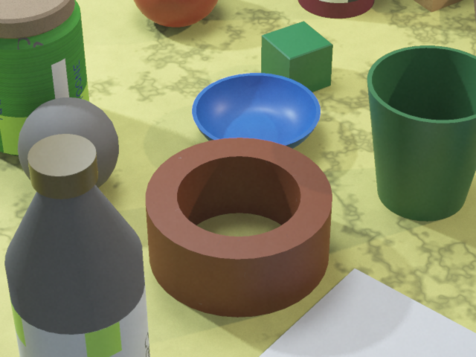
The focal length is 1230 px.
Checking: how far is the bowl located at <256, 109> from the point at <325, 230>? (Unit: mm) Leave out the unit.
178

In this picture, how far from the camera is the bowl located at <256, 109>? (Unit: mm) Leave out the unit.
894

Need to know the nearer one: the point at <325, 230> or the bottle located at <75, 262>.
bottle located at <75, 262>

